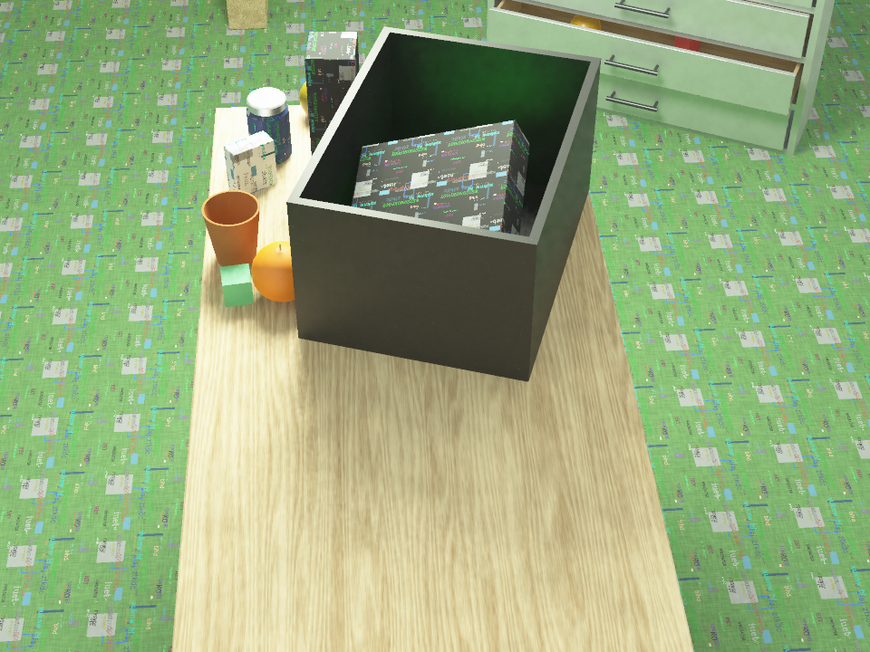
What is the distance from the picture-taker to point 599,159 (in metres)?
3.403

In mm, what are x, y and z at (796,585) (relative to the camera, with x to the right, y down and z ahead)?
(619, 445, 2512)

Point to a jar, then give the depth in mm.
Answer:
(270, 119), 2075 mm

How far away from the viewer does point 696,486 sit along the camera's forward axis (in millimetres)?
2674

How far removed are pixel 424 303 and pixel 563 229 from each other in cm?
22.8

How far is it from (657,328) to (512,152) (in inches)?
49.52

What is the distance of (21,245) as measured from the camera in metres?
3.174

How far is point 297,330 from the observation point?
1.856 meters

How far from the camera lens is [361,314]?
180.7 centimetres

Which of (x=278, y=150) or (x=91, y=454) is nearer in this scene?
(x=278, y=150)

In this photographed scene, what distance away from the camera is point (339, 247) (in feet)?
5.713

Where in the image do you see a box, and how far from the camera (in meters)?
(251, 163), 2.052 meters

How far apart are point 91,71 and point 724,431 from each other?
6.127 feet

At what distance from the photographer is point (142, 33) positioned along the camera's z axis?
12.471ft

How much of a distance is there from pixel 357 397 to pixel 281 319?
0.176 m

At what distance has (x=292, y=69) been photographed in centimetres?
368.0

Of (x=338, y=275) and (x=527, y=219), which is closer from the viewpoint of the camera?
(x=338, y=275)

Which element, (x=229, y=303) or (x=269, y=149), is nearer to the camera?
(x=229, y=303)

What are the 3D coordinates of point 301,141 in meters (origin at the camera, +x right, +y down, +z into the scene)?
(-0.199, -0.274, 2.177)
